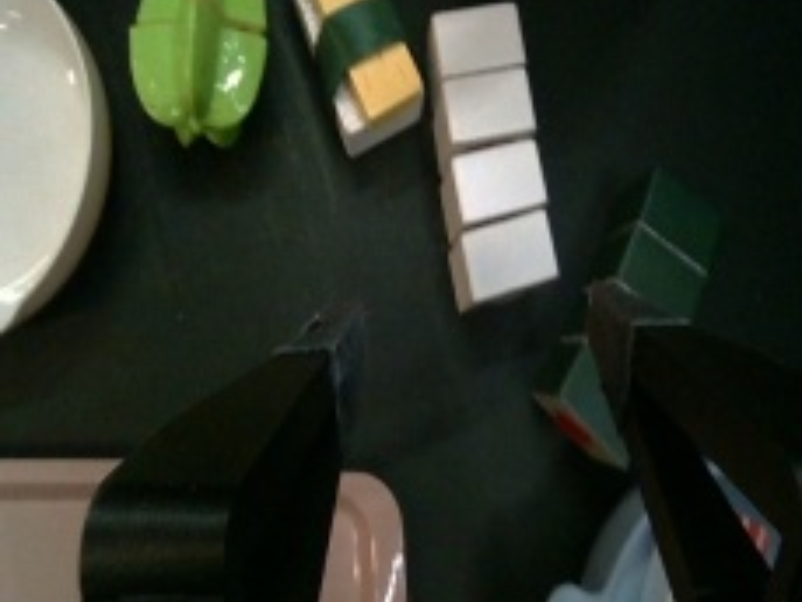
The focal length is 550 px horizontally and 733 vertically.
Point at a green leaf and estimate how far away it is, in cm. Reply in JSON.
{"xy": [197, 26], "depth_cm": 19.9}
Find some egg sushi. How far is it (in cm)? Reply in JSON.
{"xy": [344, 19], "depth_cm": 22.0}
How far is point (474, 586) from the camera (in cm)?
22.2
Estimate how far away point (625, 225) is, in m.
0.232
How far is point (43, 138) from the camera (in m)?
0.221
